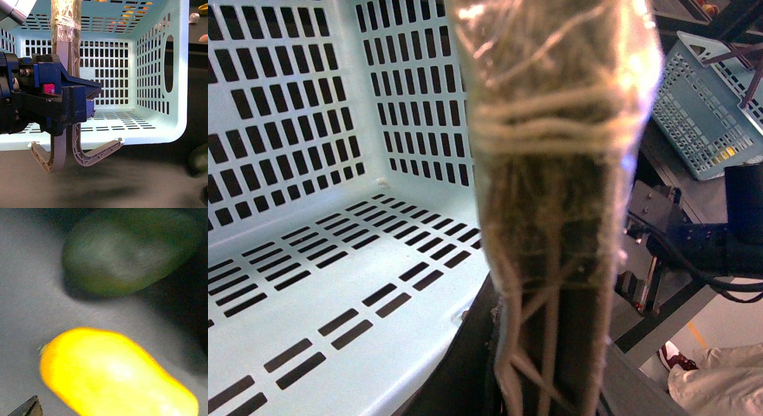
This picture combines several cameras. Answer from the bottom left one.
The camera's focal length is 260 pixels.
<question>lateral/vertical alignment correction for the dull green fruit at (130, 247)
(Unit: cm)</question>
<answer>Left 0.3 centimetres / up 4.5 centimetres.</answer>
<question>The mango at (117, 384): how far in front of the fingers, along the direction the hand points? (Unit: cm)</question>
<answer>About 5.1 centimetres.</answer>
<question>Find the left/right offset of the mango at (117, 384) relative to the tips of the gripper. (Unit: cm)</question>
<answer>Left 1.0 centimetres.</answer>
